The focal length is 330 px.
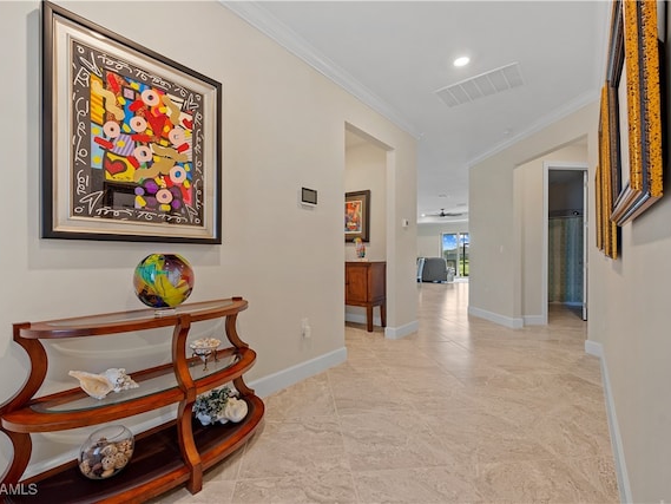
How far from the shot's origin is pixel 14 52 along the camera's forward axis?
1257 mm

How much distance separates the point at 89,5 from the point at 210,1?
2.33ft

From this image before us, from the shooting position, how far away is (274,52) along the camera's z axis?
91.8 inches

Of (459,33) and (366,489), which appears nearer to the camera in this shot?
(366,489)

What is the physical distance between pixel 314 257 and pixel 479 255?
3.52 metres

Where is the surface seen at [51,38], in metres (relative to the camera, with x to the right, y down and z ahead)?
(-1.13, -0.85, 1.31)

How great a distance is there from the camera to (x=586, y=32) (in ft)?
7.57

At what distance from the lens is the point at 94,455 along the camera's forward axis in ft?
4.17

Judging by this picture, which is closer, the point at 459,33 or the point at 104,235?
the point at 104,235

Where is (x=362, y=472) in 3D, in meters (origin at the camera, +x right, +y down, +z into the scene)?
(0.12, 0.99, 1.48)

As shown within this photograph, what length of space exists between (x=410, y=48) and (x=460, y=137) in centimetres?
211

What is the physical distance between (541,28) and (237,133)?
219 cm

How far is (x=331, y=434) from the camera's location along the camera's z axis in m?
1.78

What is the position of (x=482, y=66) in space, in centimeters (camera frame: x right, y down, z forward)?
(122, -153, 275)

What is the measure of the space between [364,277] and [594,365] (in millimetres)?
2299

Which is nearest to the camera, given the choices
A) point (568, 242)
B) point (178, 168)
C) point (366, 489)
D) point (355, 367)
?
point (366, 489)

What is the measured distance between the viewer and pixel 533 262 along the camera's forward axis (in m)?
4.68

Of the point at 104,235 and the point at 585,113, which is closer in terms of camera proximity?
the point at 104,235

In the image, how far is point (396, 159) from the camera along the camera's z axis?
3839 mm

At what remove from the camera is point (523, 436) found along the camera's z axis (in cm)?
176

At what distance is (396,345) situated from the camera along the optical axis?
11.6 feet

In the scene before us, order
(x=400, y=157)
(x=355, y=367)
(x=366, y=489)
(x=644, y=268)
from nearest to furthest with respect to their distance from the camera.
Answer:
(x=644, y=268)
(x=366, y=489)
(x=355, y=367)
(x=400, y=157)

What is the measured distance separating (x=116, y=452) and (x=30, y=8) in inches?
70.2
